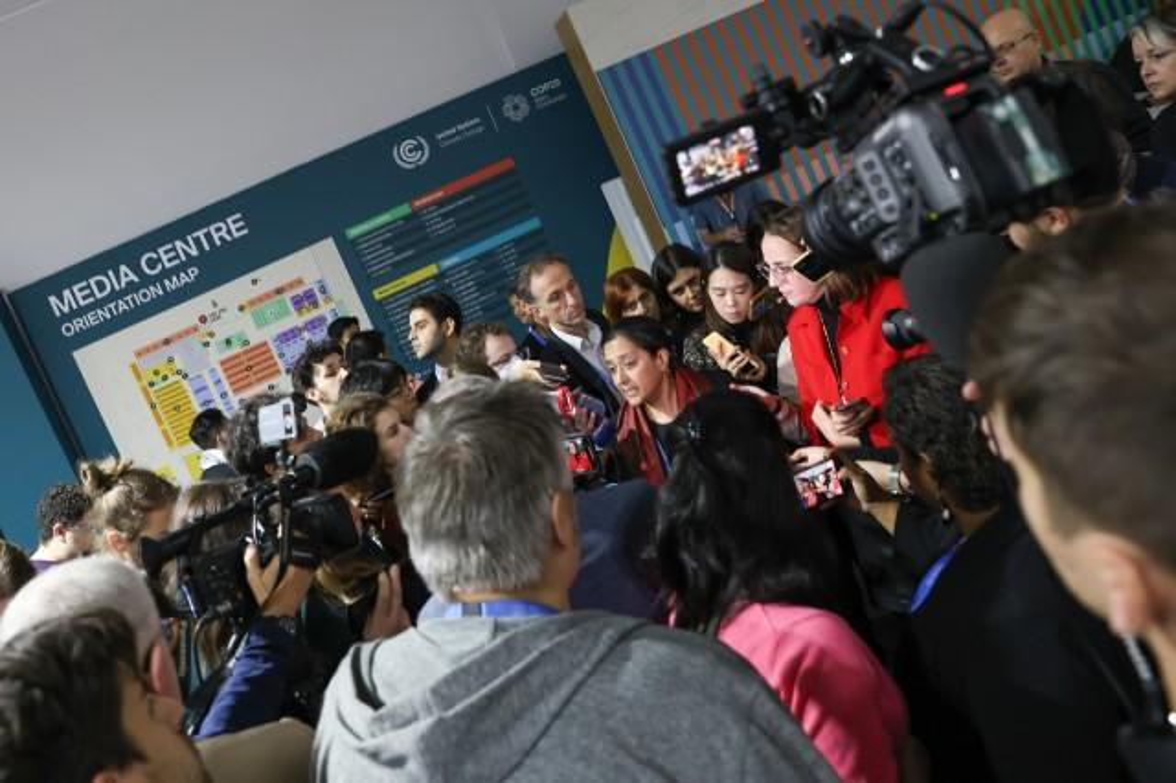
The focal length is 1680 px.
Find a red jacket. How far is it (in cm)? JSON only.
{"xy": [851, 355], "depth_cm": 398.0}
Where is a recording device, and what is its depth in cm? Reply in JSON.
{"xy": [272, 528], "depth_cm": 299.4}
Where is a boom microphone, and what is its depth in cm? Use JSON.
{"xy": [335, 460], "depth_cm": 307.0}
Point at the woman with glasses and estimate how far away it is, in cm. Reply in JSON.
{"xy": [835, 339], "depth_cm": 405.9}
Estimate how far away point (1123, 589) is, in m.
2.045
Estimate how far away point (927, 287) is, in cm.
237.0
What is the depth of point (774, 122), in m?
2.590
